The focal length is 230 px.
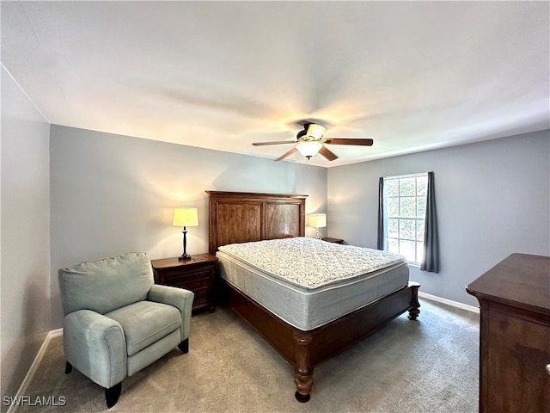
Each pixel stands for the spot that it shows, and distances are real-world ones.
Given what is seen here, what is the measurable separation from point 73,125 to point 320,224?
418 centimetres

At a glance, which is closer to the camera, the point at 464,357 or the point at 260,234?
the point at 464,357

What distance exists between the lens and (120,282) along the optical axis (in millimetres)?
2236

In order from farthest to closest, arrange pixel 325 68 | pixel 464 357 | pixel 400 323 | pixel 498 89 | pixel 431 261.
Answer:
pixel 431 261
pixel 400 323
pixel 464 357
pixel 498 89
pixel 325 68

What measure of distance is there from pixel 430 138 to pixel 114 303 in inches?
167

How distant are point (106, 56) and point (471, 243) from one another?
4.65m

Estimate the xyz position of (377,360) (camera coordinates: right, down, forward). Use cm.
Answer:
(101, 150, 222)

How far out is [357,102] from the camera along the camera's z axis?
2.07m

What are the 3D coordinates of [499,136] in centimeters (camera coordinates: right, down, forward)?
(303, -94, 305)

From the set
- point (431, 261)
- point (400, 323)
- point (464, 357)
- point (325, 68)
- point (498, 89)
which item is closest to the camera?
point (325, 68)

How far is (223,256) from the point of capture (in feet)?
10.7

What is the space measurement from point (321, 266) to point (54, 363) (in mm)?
2730

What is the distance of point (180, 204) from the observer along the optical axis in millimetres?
3512

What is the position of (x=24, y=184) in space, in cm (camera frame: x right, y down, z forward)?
(-212, -19, 192)

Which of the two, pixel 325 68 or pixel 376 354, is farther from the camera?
pixel 376 354

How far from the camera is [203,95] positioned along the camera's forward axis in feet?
6.41

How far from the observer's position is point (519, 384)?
3.55 feet

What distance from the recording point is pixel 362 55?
1.42m

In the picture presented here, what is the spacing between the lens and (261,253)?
3.08 m

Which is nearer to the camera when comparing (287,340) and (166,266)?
(287,340)

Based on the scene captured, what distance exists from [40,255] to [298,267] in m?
2.64

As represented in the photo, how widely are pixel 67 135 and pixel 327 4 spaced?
3.15 m

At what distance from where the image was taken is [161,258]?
3.32 metres
